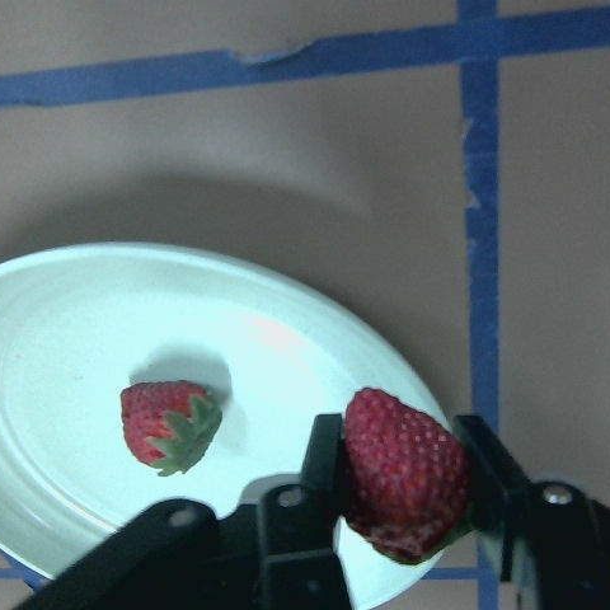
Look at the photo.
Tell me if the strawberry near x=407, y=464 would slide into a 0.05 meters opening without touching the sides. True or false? true
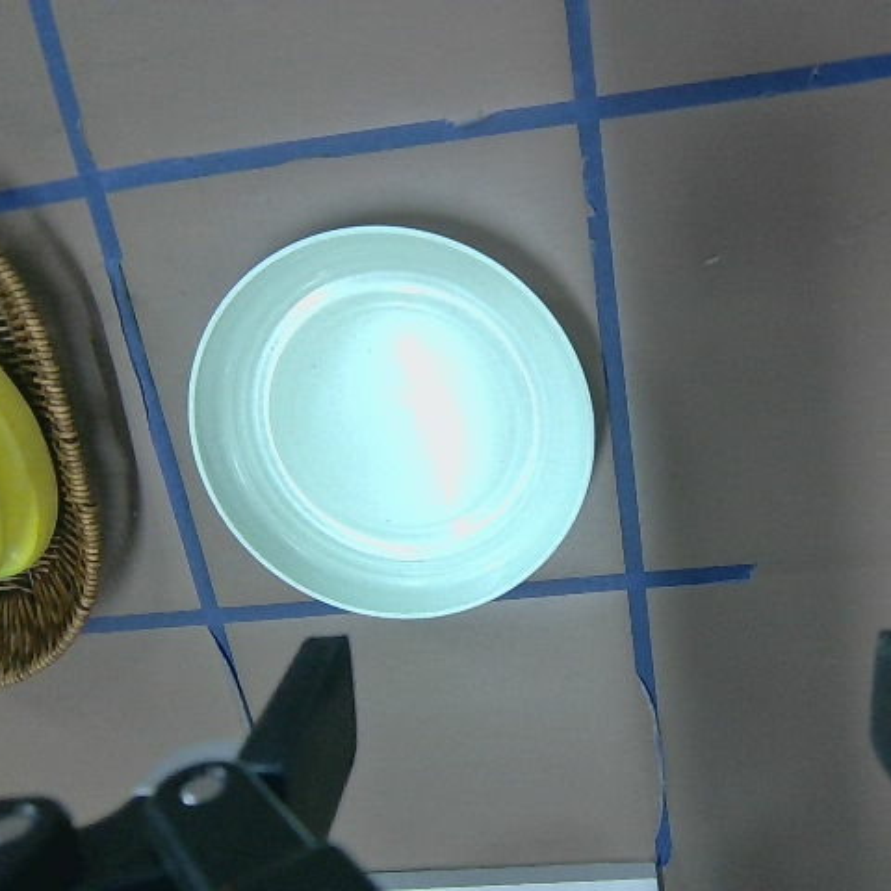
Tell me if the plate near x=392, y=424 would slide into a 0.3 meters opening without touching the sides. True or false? true
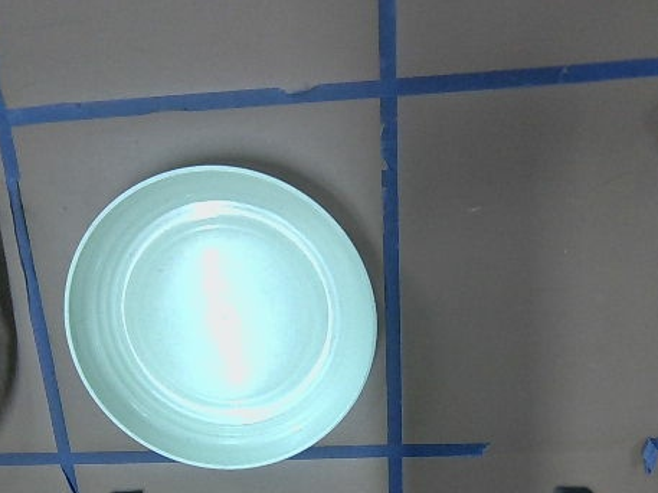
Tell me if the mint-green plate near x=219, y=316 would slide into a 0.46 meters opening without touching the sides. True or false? true
